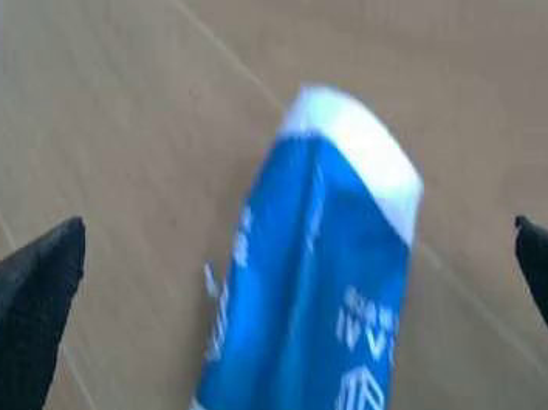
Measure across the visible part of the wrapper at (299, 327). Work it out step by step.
Real size ≈ 6.8 cm
Opposite edges: (216, 315), (395, 341)
Size in the image = √((395 − 216)² + (341 − 315)²) = 181 px
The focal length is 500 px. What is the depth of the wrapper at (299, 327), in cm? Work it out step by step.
Distance from the camera = focal length × real size / size in the image = 500 × 6.8 / 181 = 18.8 cm
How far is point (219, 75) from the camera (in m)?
0.28
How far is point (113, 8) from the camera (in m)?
0.33
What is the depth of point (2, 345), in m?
0.08
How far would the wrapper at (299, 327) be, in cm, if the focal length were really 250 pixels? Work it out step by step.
Distance from the camera = focal length × real size / size in the image = 250 × 6.8 / 181 = 9.4 cm
